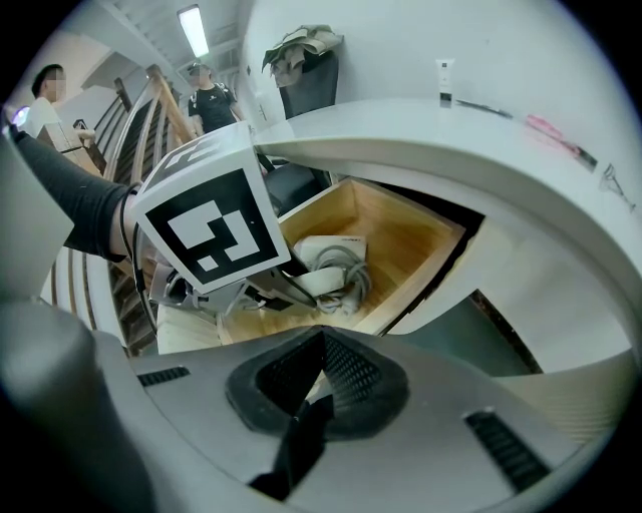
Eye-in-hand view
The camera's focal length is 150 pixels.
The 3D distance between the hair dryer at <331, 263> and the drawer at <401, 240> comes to 14.2 cm.
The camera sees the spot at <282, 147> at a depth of 6.8 cm.
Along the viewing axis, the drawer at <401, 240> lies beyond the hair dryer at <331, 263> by 5.2 cm.
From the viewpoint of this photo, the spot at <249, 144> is 6.2 cm away.
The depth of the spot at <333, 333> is 7.4 cm.
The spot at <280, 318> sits 23.8 cm from the camera.
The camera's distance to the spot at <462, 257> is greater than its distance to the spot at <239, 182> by 7.9 cm.
